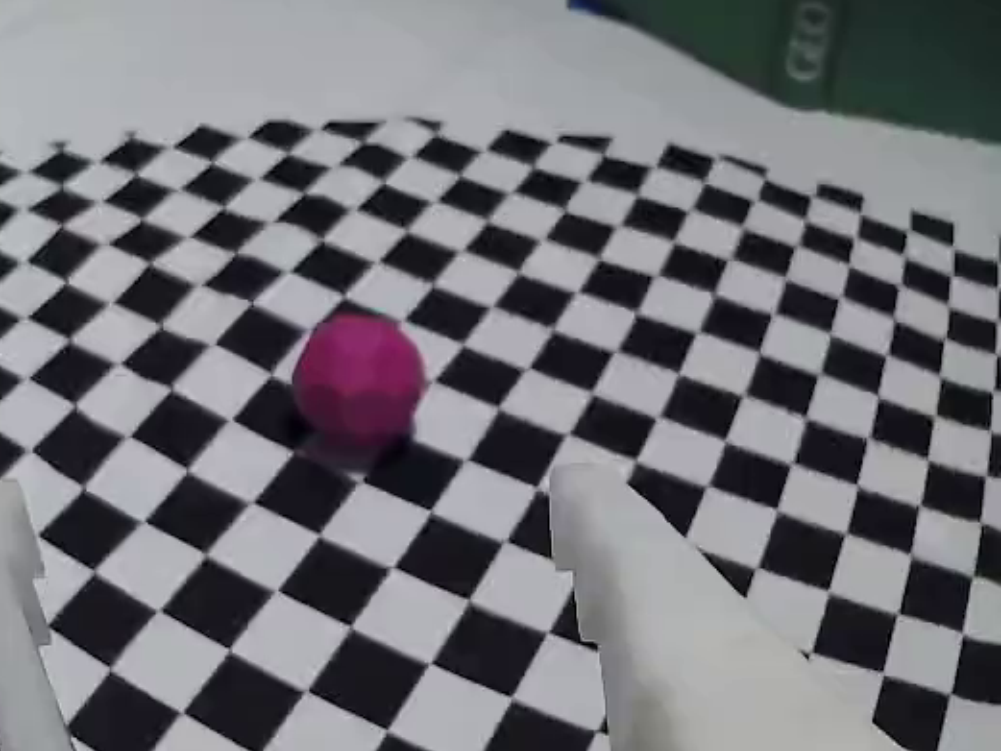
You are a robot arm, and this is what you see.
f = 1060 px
### Compared to 0.57 inches, is the small magenta-pink faceted ball wider? Return a boolean.
True

